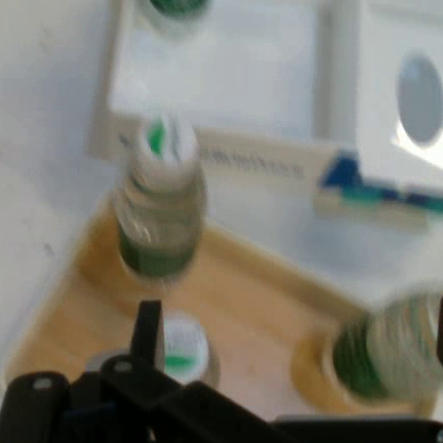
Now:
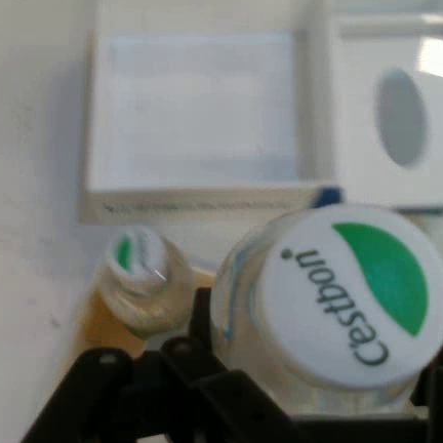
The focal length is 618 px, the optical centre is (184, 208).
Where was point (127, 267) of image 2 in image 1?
[158, 152]
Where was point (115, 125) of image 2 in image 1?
[136, 69]
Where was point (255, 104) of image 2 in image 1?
[276, 73]
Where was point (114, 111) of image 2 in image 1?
[137, 56]
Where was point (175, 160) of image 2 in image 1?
[191, 112]
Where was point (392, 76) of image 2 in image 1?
[415, 58]
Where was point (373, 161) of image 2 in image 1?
[390, 133]
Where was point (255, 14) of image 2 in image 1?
out of view
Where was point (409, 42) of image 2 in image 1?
[434, 31]
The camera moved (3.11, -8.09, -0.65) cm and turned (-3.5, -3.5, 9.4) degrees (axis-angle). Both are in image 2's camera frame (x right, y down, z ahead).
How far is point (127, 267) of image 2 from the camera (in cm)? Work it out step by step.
Match in image 1: (158, 152)
Lens distortion: small
Without the rotation = (158, 152) rotated by (3.5, 3.5, -9.4) degrees = (184, 116)
Parallax in y = 116 − 267 = -151 px
Pixels from centre = 116 − 208 = -92 px
Depth = (focal length × move down − pixels from centre × move ahead) ÷ parallax = (618 × (-8.09) − (-92) × (-0.65)) ÷ (-151) = (-4999.62 − 59.8) ÷ (-151) = -5059.42 ÷ (-151) = 33.5 cm
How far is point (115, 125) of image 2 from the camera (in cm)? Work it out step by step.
Match in image 1: (136, 69)
Lens distortion: small
Without the rotation = (136, 69) rotated by (3.5, 3.5, -9.4) degrees = (148, 36)
Parallax in y = 36 − 125 = -89 px
Pixels from centre = 36 − 208 = -172 px
Depth = (focal length × move down − pixels from centre × move ahead) ÷ parallax = (618 × (-8.09) − (-172) × (-0.65)) ÷ (-89) = (-4999.62 − 111.8) ÷ (-89) = -5111.42 ÷ (-89) = 57.4 cm
